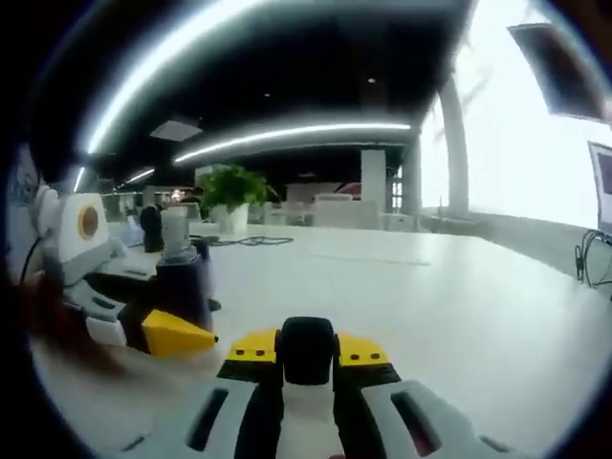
Between the surface at 315,262 and the bottle, which is at greater depth? Not visible? Then just say absent.
=> The surface at 315,262.
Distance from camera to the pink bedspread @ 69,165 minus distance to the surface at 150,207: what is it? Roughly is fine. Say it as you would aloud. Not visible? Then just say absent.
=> absent
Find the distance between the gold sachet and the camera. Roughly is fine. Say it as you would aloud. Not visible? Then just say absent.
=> absent
What depth does the camera see the potted plant at? Roughly is fine. Say it as you would aloud. Not visible? Then just say absent.
=> Seven hundred ninety-four millimetres.
